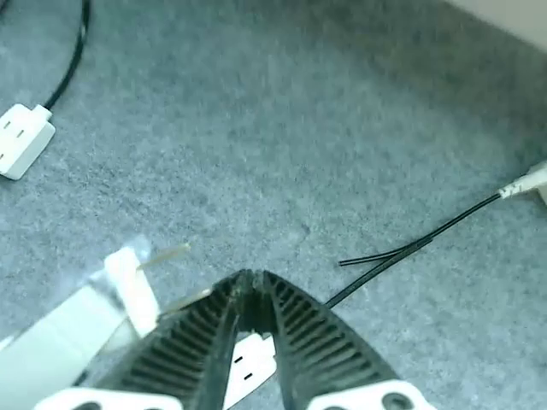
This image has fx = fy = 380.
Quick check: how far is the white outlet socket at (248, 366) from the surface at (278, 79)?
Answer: Around 0.219 metres.
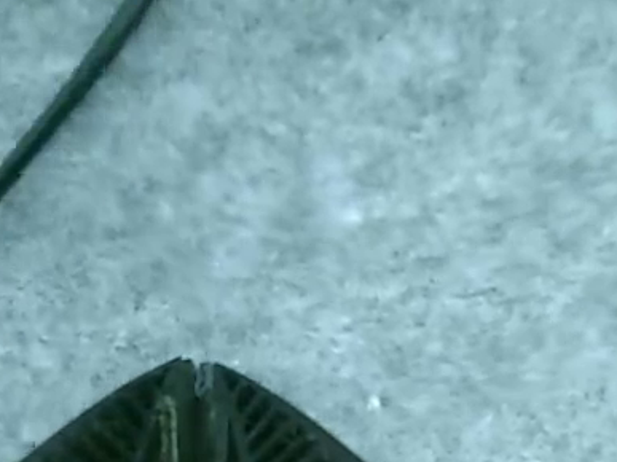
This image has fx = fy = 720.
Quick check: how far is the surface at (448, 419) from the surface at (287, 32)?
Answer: Around 0.076 metres.
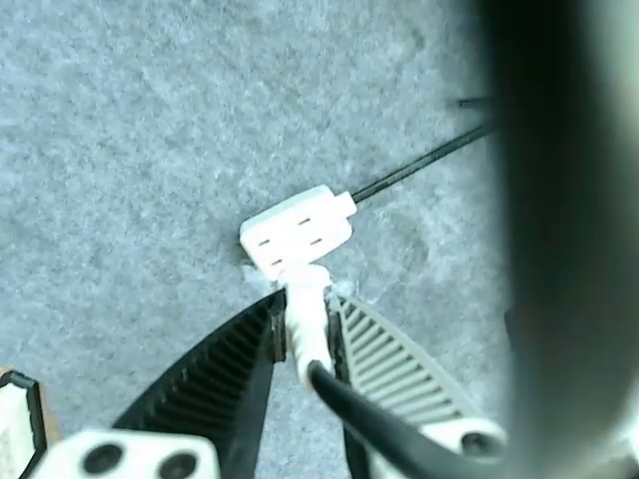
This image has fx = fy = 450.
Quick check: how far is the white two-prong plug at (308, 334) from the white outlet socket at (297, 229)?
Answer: Around 0.102 metres.
